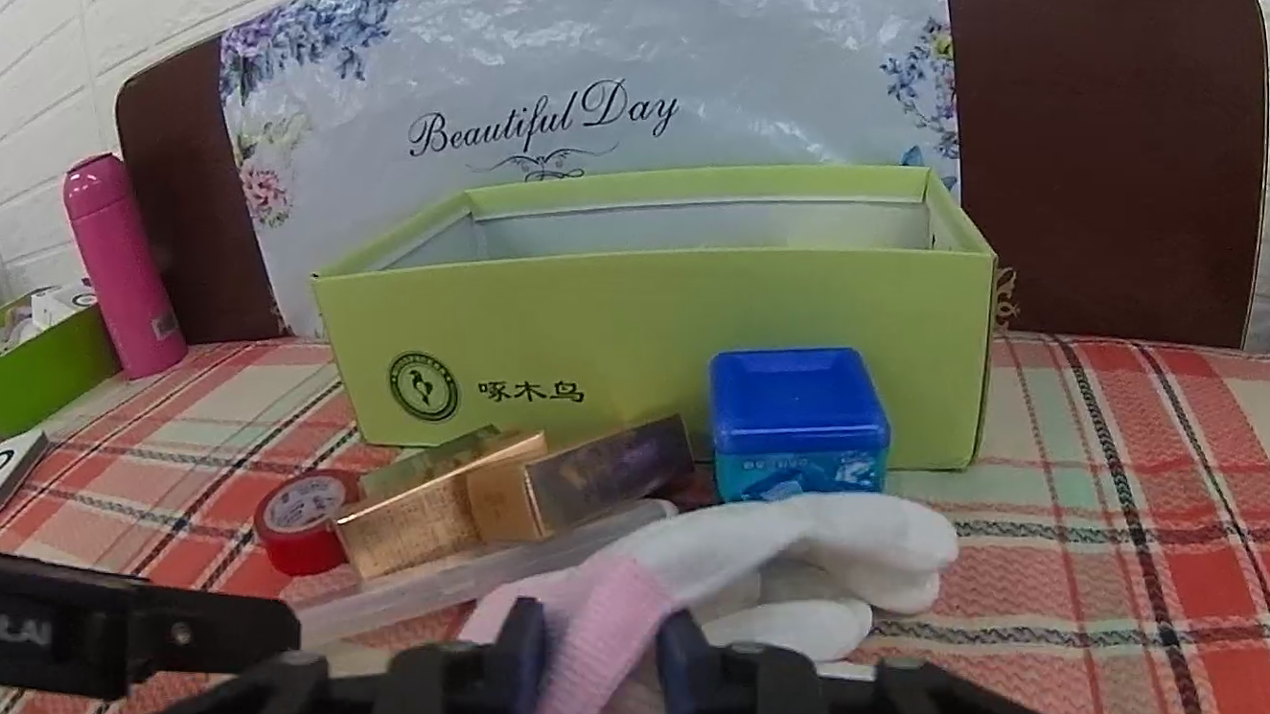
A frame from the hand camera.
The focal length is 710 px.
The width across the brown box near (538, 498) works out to 2.2 cm.
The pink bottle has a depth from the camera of 43.7 cm.
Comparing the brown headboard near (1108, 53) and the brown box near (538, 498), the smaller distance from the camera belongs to the brown box.
